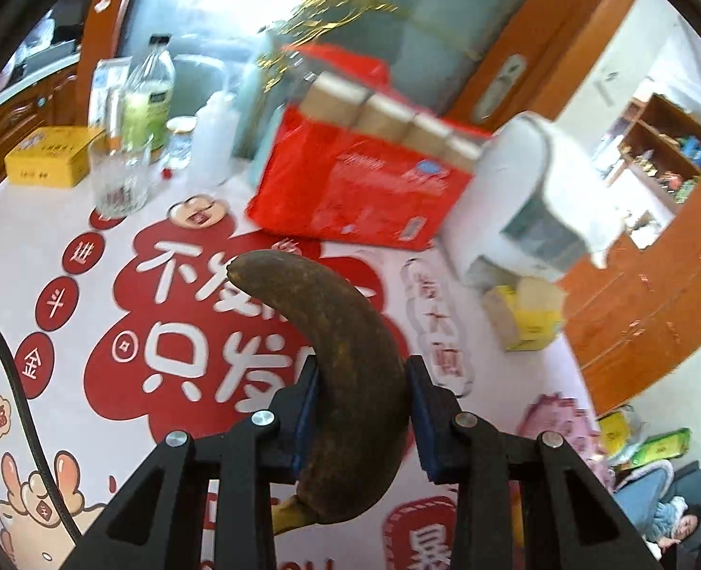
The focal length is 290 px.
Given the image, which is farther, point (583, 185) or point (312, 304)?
point (583, 185)

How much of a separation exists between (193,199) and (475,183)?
1.371 feet

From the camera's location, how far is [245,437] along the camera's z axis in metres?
0.067

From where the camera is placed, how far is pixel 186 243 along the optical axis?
0.939ft

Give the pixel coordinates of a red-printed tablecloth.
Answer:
[43, 234]

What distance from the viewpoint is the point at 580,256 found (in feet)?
1.414

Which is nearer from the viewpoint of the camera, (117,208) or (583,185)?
(117,208)

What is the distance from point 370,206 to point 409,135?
101mm

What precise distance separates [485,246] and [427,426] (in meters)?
0.378

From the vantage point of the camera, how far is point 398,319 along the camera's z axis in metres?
0.349

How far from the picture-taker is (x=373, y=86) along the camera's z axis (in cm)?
26.1

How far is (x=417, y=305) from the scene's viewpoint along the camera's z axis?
0.382m

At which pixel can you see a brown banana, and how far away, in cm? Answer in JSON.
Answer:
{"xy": [347, 377], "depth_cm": 9.9}

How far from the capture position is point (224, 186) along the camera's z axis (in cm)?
37.4

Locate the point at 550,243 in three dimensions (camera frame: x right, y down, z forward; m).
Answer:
(0.337, -0.072, 0.407)

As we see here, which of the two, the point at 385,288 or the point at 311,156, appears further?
the point at 385,288

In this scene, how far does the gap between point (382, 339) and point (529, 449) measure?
6.7cm

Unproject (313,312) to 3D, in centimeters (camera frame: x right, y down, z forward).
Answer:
(-1.4, 1.1, 11.3)

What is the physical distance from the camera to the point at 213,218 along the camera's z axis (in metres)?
0.327
